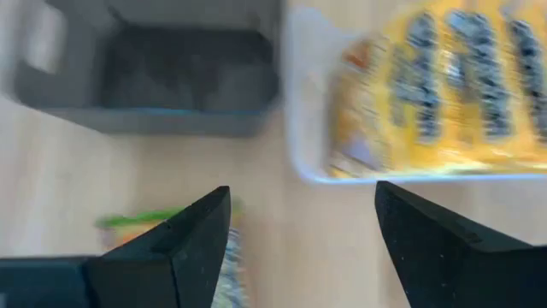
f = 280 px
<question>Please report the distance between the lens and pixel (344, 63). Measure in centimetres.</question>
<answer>28.9 cm.</answer>
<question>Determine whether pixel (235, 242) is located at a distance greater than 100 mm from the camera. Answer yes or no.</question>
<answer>Yes.</answer>
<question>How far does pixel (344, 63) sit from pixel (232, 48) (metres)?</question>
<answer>0.116 m.</answer>
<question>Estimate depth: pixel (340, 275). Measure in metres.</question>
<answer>0.245 m.</answer>
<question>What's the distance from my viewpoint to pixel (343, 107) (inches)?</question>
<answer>10.3 in.</answer>
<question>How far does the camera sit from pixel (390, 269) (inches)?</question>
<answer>9.8 in.</answer>
